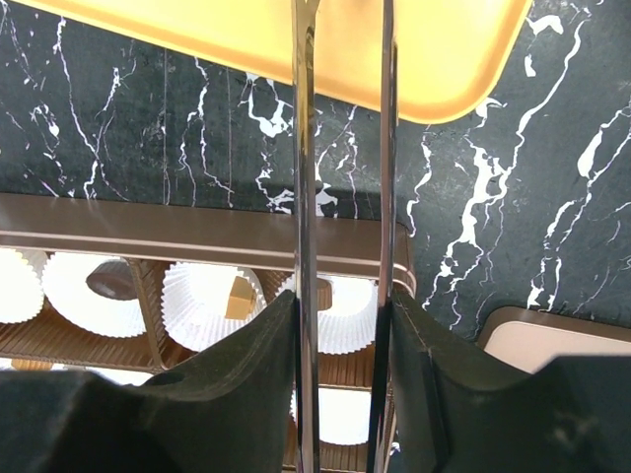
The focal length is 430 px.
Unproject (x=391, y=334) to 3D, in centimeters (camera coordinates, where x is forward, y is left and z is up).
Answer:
(12.6, -2.3, -2.9)

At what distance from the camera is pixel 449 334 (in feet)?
0.314

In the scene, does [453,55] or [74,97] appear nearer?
[453,55]

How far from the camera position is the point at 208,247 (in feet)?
0.793

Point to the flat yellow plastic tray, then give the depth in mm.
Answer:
(444, 50), 215 mm

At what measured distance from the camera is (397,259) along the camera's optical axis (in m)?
0.233

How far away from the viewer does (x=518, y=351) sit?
0.298m

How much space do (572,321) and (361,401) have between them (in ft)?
0.526

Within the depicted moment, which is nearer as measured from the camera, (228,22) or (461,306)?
(228,22)

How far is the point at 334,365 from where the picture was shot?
0.962ft

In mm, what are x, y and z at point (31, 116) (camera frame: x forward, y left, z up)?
(269, 170, 72)

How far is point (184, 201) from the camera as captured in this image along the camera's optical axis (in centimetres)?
28.4

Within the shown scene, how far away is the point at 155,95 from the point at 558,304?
29.2 centimetres

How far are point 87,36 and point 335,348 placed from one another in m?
0.235

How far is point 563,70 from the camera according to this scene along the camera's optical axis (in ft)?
0.701

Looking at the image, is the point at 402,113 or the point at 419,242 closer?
the point at 402,113

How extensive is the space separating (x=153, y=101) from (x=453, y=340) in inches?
8.94

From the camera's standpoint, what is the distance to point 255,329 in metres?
0.105
